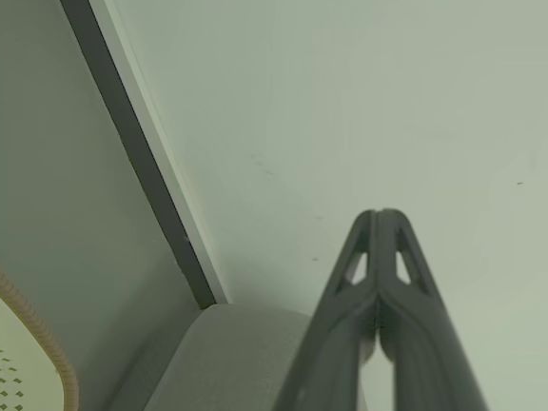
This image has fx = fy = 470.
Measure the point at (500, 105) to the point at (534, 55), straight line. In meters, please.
0.070
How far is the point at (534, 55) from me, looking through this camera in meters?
0.475
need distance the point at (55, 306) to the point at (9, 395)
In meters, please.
0.219
